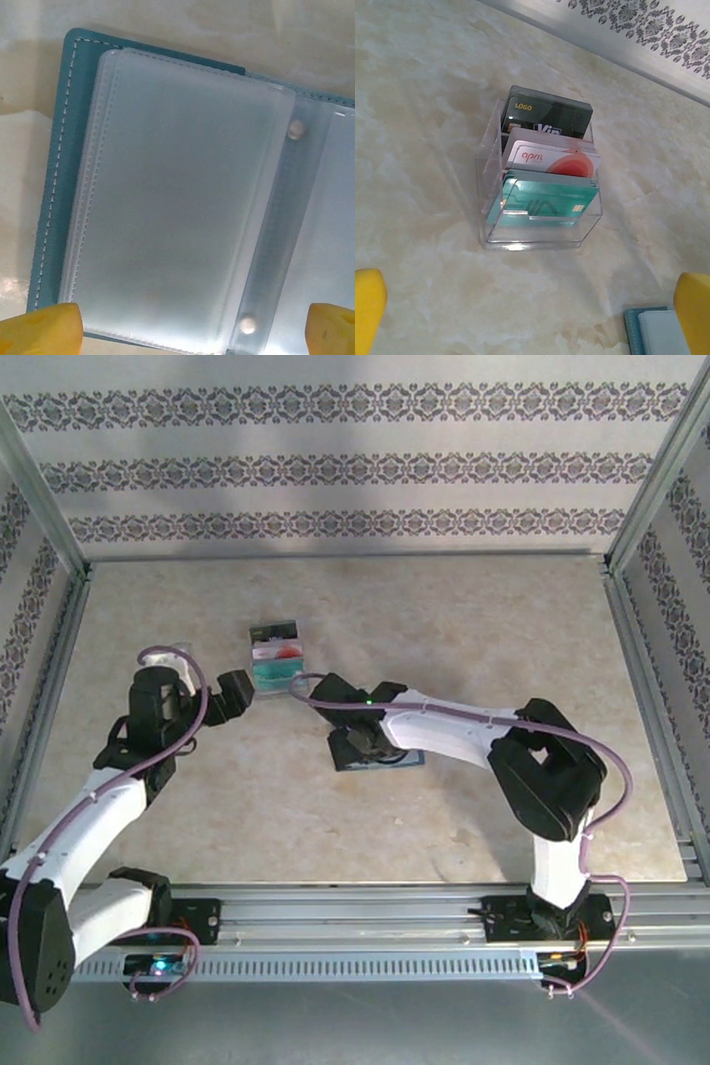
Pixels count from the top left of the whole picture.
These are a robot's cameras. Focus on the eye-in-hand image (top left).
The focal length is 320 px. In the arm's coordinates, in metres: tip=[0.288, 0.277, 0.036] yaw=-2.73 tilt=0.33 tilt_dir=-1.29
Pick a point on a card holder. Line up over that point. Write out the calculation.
Card holder: pixel (177, 211)
Spot straight below the gripper: (192, 293)
Error right in the image ≈ -0.005 m
Error up in the image ≈ 0.029 m
Image right, in the arm's axes = (cos(yaw), sin(yaw)) = (cos(-2.73), sin(-2.73)) = (-0.916, -0.400)
Image up, in the arm's axes = (-sin(yaw), cos(yaw)) = (0.400, -0.916)
Move = error right × image right + error up × image up = -0.005 × (-0.916, -0.400) + 0.029 × (0.400, -0.916) = (0.016, -0.025) m
Goal = tip + move = (0.288, 0.277) + (0.016, -0.025) = (0.304, 0.252) m
Distance to move = √(0.016² + (-0.025)²) = 0.030 m
Lined up before moving (within 0.02 m)? 0.030 ≥ 0.02, so no
